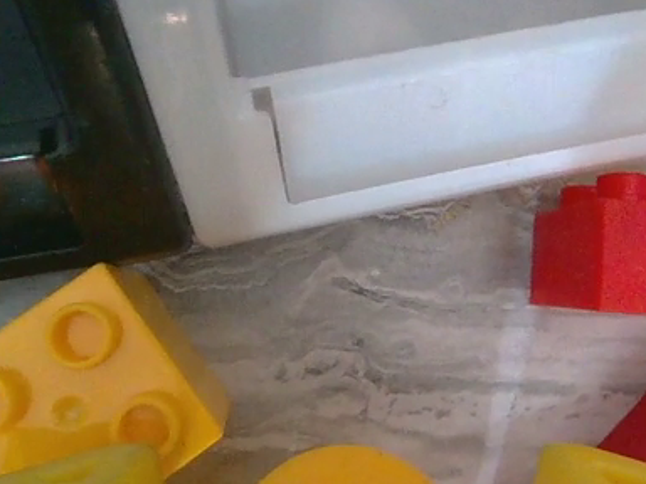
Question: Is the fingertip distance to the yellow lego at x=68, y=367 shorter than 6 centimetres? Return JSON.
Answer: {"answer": true}

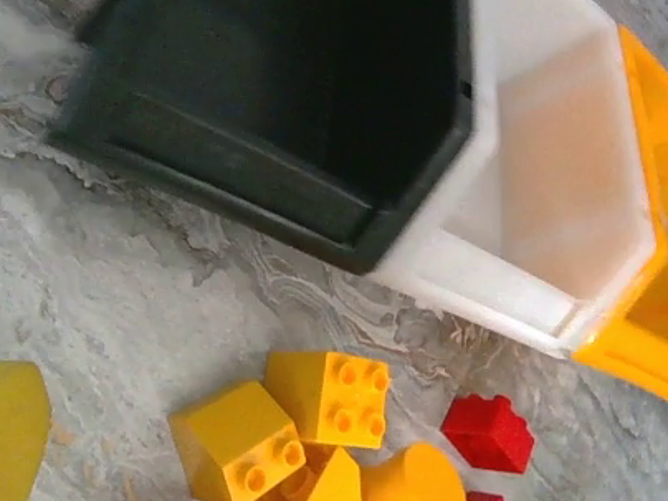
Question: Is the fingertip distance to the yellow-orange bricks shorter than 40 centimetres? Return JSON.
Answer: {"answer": true}

